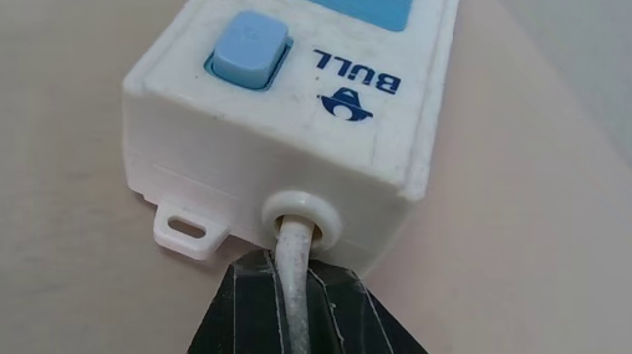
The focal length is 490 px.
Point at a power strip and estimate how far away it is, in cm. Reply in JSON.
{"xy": [285, 97], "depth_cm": 9.3}
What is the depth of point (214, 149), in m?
0.09
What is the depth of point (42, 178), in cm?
11.5
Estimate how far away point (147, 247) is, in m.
0.12
